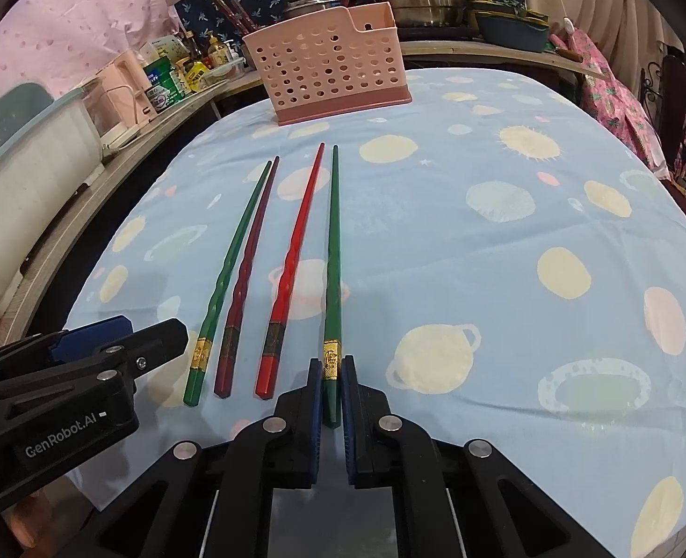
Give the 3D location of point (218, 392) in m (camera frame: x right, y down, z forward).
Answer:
(-0.063, 0.057, 0.129)

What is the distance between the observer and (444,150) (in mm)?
222

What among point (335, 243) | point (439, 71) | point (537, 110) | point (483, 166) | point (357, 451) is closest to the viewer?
point (357, 451)

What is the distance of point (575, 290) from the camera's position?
0.118m

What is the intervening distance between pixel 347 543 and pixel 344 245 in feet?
0.515

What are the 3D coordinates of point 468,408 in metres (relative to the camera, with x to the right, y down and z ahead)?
(0.052, 0.052, 0.102)

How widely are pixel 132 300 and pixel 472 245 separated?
26.4 centimetres

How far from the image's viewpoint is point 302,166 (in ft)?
0.833

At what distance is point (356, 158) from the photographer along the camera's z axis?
0.788 ft

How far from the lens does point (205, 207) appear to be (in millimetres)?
259

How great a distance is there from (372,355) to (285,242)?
4.00 inches

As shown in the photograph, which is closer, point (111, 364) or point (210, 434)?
point (111, 364)

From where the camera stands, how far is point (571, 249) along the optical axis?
0.436 feet

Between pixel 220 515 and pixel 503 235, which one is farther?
pixel 503 235

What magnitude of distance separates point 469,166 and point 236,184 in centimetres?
21.8

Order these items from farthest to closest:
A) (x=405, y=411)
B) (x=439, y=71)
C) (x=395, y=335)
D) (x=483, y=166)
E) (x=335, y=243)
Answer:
1. (x=439, y=71)
2. (x=483, y=166)
3. (x=335, y=243)
4. (x=395, y=335)
5. (x=405, y=411)

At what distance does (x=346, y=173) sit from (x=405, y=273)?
0.117 metres

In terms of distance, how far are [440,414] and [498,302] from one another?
0.062m

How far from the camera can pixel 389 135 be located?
0.258 metres

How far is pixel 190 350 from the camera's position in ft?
0.508

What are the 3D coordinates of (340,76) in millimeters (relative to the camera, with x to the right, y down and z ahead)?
(-1, -252, 296)

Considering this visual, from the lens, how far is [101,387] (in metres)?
0.057

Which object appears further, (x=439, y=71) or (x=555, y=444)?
(x=439, y=71)
